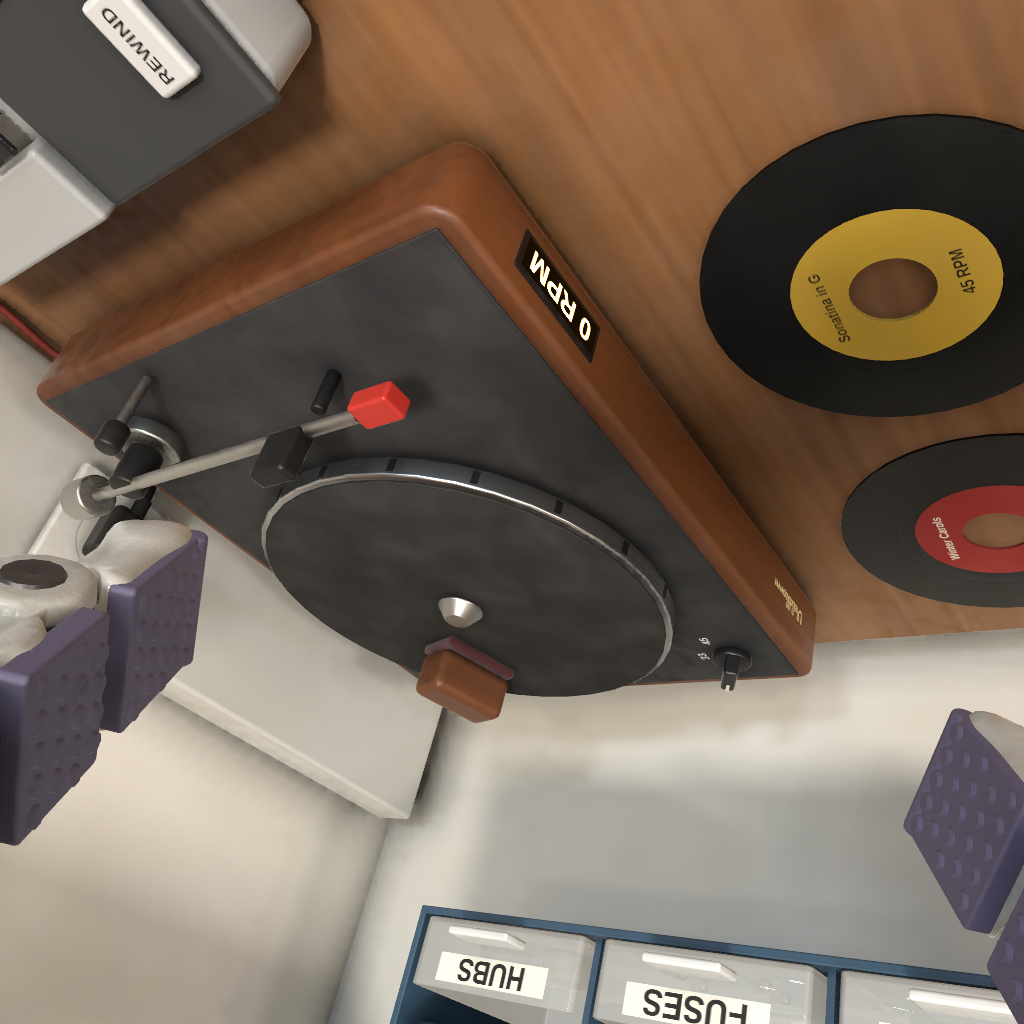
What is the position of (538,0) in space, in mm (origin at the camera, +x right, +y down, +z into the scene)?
(10, -197, 360)

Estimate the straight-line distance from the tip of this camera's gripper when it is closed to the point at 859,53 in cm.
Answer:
30.6

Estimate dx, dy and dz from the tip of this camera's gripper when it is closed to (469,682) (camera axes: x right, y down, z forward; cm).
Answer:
(-3.8, 9.4, 51.4)

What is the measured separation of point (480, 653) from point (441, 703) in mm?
45

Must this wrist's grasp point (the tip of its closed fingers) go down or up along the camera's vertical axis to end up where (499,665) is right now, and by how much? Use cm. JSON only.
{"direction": "down", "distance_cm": 8.5}

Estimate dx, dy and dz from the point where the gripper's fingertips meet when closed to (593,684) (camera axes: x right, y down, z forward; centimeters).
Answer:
(5.1, 9.8, 52.9)

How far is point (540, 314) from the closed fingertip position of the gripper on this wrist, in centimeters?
29.6

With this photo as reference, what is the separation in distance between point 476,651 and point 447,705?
44 mm

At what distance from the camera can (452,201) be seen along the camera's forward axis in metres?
0.384

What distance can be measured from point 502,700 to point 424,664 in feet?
0.203

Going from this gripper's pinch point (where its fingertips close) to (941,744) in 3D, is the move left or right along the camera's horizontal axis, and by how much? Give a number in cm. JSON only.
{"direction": "right", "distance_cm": 5.7}

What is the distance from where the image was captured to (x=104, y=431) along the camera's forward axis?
488 mm

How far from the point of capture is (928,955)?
579mm

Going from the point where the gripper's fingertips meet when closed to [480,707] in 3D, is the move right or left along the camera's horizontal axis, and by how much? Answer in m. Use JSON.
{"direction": "left", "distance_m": 0.031}

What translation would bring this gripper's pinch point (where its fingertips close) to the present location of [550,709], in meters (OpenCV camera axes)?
(0.027, 0.157, 0.721)

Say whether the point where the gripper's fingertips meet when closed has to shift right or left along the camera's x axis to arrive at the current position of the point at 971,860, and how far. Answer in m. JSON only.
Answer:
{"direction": "right", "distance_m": 0.056}

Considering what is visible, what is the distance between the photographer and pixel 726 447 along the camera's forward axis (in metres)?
0.550

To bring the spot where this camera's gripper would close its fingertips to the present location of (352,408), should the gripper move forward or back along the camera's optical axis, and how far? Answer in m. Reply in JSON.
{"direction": "forward", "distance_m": 0.283}

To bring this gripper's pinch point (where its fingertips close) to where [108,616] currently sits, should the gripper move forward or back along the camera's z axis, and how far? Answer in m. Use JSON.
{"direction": "back", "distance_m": 0.033}

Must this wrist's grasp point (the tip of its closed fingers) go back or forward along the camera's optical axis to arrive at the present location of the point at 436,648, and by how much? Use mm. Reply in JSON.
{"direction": "forward", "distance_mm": 526}
